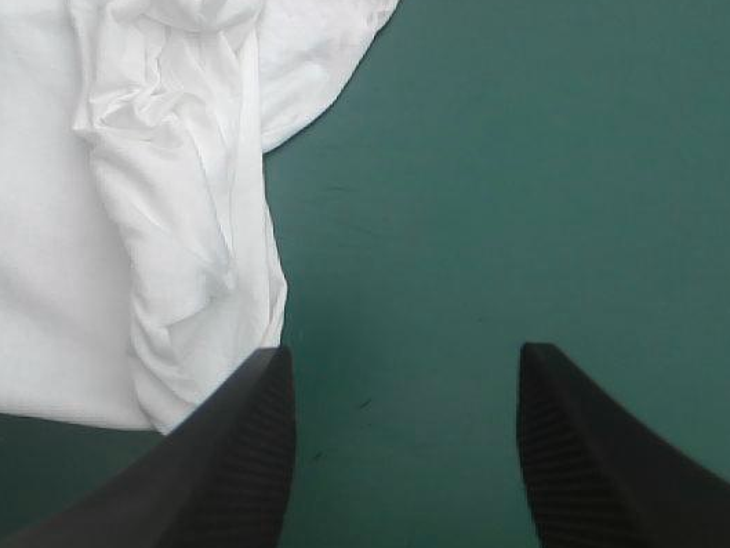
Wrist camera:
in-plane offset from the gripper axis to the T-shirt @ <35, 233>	left: 6.4 inches / down: 1.7 inches
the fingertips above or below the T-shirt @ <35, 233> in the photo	below
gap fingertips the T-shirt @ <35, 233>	9.8 inches
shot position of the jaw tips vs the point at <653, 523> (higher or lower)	higher
